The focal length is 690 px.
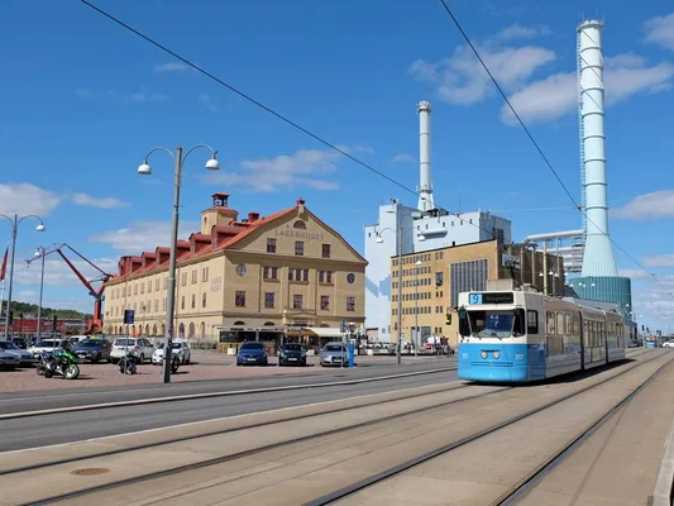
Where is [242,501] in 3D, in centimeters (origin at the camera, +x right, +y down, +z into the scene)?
(-94, 247, 692)

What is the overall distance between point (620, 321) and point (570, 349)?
15904mm

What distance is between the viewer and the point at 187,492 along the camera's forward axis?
23.9 ft

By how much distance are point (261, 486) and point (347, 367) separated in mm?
33113

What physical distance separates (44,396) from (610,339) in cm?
2776

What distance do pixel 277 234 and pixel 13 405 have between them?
57961mm

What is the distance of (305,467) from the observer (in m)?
8.70

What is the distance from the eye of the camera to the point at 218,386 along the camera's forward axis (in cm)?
2365

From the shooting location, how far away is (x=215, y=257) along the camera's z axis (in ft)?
239

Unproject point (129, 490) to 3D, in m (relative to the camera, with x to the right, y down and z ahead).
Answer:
(-2.20, 2.52, 7.40)

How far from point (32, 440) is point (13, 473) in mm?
2946

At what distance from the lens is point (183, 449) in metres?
9.99

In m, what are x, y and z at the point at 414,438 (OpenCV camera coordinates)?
(1.25, 3.01, 11.24)

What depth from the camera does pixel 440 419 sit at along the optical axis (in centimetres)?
1376

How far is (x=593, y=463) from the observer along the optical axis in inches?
368

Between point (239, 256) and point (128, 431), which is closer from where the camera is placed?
point (128, 431)

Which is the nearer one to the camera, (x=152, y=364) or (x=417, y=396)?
(x=417, y=396)

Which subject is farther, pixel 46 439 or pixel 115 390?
pixel 115 390

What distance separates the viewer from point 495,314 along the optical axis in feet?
70.5

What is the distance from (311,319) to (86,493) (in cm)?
6822

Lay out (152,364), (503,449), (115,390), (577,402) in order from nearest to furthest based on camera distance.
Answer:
1. (503,449)
2. (577,402)
3. (115,390)
4. (152,364)

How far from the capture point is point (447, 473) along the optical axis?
332 inches

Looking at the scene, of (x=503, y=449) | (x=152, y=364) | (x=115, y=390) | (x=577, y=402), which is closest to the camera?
(x=503, y=449)
